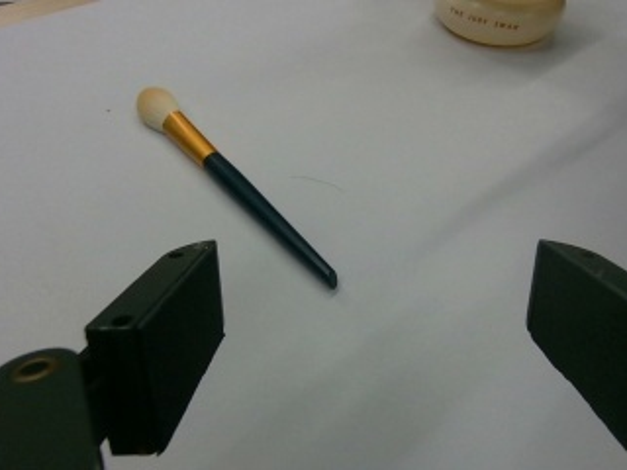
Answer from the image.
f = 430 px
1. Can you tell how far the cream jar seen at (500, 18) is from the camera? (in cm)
30.1
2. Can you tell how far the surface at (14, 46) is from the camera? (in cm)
33.4
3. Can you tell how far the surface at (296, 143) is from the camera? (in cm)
26.0
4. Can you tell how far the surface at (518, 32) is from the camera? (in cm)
30.4
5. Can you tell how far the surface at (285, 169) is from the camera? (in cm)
24.6
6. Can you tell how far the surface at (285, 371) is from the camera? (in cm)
17.3
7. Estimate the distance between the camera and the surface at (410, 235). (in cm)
21.5
